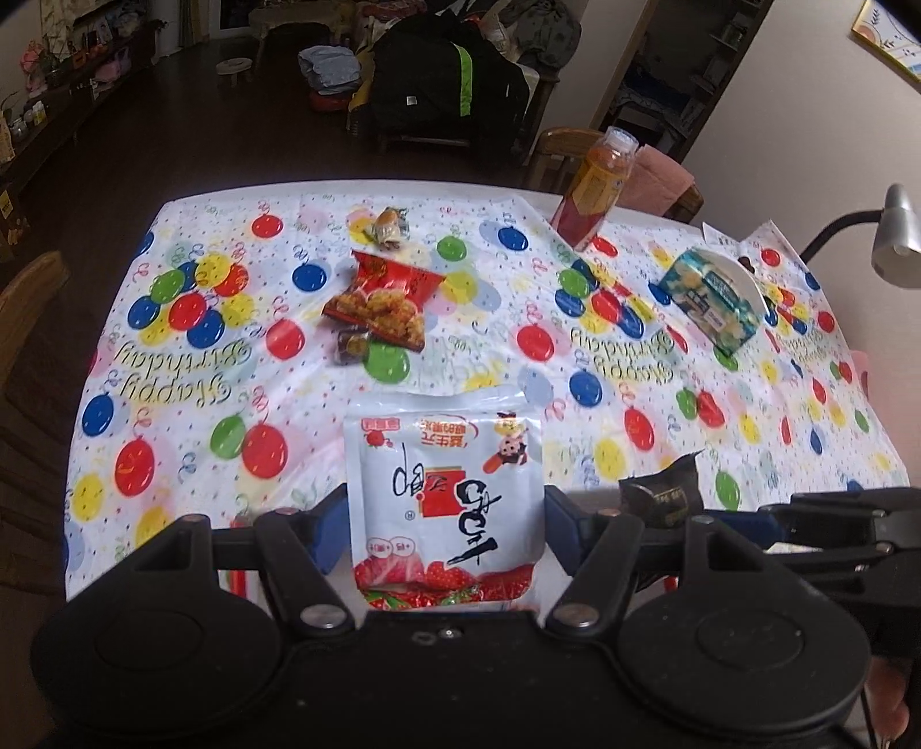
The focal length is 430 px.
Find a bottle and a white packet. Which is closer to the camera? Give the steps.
Bottle: pixel (605, 167), depth ≈ 46.6 cm
White packet: pixel (446, 477), depth ≈ 14.2 cm
Comparison: 14.2 < 46.6
Closer: white packet
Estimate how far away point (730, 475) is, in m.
0.435
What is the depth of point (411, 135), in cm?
175.4
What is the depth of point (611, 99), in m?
1.797
